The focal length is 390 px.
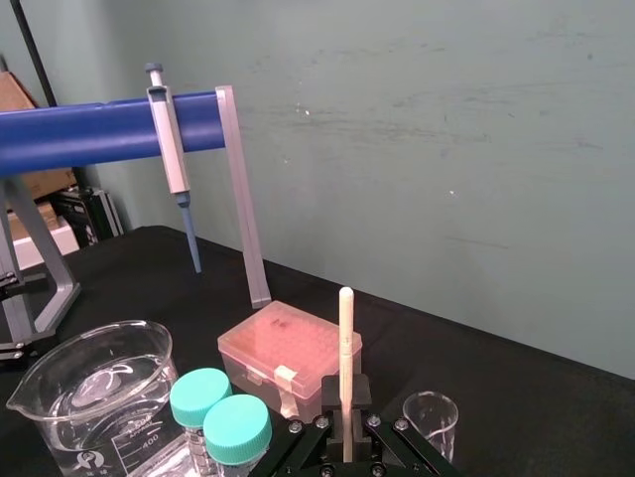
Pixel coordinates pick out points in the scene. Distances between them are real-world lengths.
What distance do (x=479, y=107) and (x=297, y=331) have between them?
46.4 cm

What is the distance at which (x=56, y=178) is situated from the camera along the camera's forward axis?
1.624 m

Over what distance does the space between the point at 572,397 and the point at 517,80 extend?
43.8 cm

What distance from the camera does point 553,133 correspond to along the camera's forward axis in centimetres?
56.0

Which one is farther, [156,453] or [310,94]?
[310,94]

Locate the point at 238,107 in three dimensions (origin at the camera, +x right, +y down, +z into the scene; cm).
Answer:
(-20.3, -33.5, 95.4)

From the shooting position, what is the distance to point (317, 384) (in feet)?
1.057

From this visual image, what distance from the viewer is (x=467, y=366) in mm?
392

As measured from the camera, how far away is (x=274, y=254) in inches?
42.77

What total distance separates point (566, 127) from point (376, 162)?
1.062ft

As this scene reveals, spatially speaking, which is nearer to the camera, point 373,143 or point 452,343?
point 452,343

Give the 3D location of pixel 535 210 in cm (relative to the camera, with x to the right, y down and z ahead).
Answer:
(33.8, -5.5, 61.3)

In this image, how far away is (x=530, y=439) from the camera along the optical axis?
1.024 ft

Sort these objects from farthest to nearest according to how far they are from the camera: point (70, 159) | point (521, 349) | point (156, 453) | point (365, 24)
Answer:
point (365, 24) > point (70, 159) > point (521, 349) > point (156, 453)

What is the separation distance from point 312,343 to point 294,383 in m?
0.053

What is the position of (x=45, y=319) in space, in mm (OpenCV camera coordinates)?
(-360, 97, 505)

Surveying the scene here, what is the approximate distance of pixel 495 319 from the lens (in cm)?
73.0

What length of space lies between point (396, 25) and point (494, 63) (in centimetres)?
17.6

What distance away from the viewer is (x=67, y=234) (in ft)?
5.116

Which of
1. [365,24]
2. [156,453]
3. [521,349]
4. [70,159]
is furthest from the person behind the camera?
[365,24]

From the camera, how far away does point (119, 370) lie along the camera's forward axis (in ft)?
0.922

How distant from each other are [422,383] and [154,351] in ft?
0.806

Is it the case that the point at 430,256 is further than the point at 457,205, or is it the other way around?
the point at 430,256
